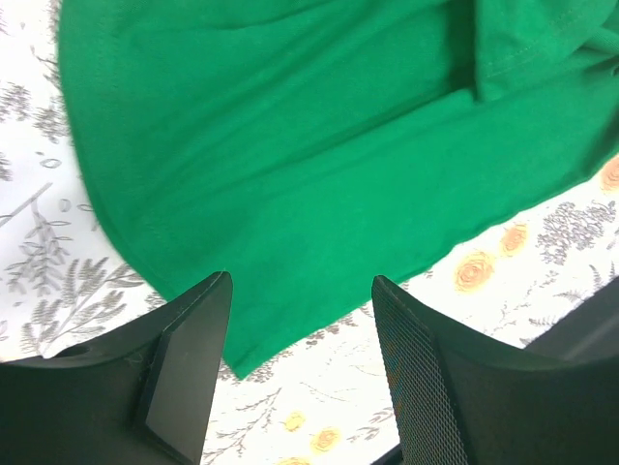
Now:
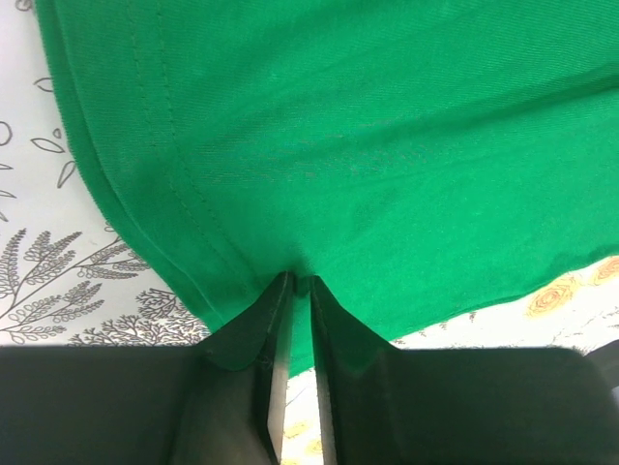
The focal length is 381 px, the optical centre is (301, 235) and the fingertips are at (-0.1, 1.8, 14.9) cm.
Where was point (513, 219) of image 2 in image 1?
[390, 209]
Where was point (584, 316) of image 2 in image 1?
[520, 287]
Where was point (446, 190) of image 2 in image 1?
[325, 196]
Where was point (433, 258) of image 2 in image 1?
[342, 247]
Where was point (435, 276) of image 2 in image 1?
[351, 262]
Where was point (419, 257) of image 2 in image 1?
[330, 248]
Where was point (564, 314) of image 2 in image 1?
[496, 287]
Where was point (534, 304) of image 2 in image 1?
[460, 279]
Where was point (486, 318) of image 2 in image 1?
[421, 293]
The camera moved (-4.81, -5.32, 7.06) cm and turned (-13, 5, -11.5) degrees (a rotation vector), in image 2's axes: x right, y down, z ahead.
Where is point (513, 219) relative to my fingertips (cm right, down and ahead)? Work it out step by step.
Same point in image 1: (390, 209)
Lens distortion: small
Without the rotation = (390, 209) rotated by (13, -5, 11.5) degrees = (370, 137)
Disparity in x = 370 - 513 = -143 px
Pixels from centre = 370 - 301 = 69 px
Depth = (focal length * move right - pixels from centre * move ahead) / disparity = (381 * (-4.81) - 69 * 7.06) / (-143) = (-1832.61 - 487.14) / (-143) = -2319.75 / (-143) = 16.2 cm
Right of the camera = (x - centre x) * depth / focal length = (513 - 301) * 16.2 / 381 = 9.0 cm
Down from the camera = (y - centre y) * depth / focal length = (219 - 235) * 16.2 / 381 = -0.7 cm
From the fingertips = (right, down, depth) - fingertips = (9.0, -0.7, 16.2) - (-0.1, 1.8, 14.9) = (9.1, -2.5, 1.3) cm
If I closed now, would that point be between the fingertips? no
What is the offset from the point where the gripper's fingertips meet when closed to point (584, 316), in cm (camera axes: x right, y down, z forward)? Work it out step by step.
Same point in image 1: (520, 287)
Lens distortion: small
Without the rotation = (520, 287) rotated by (13, -5, 11.5) degrees = (469, 237)
Disparity in x = 469 - 584 = -115 px
Pixels from centre = 469 - 301 = 168 px
Depth = (focal length * move right - pixels from centre * move ahead) / disparity = (381 * (-4.81) - 168 * 7.06) / (-115) = (-1832.61 - 1186.08) / (-115) = -3018.69 / (-115) = 26.2 cm
Right of the camera ~ 19.8 cm
Down from the camera ~ 5.6 cm
From the fingertips = (right, down, depth) - fingertips = (19.8, 5.6, 26.2) - (-0.1, 1.8, 14.9) = (19.9, 3.8, 11.3) cm
If I closed now, would that point be between the fingertips? no
